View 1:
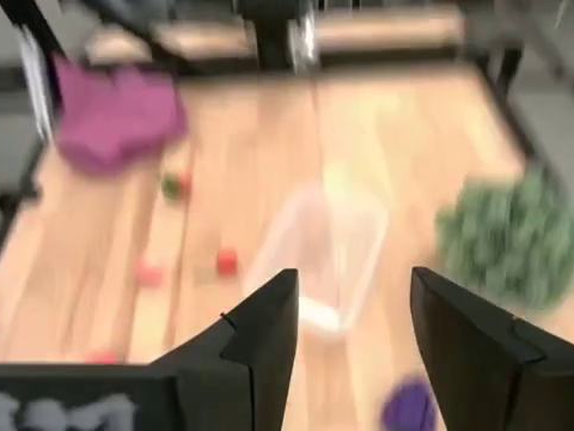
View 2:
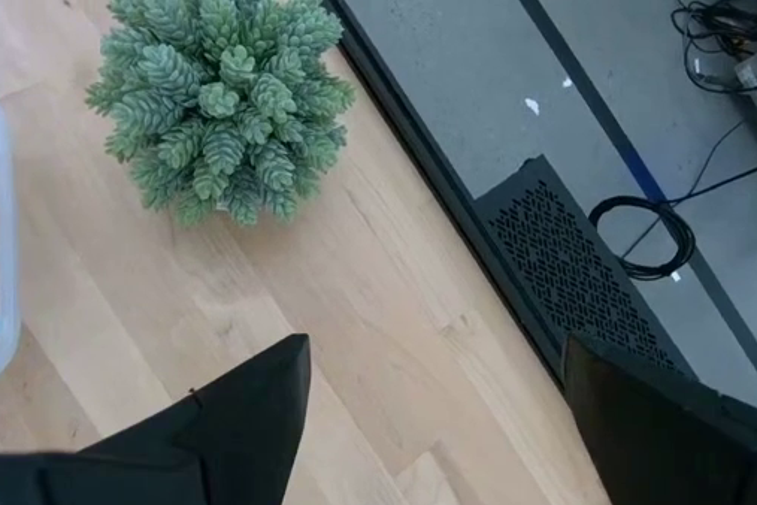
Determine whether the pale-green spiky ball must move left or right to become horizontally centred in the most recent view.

right

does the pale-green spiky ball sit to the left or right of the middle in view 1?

right

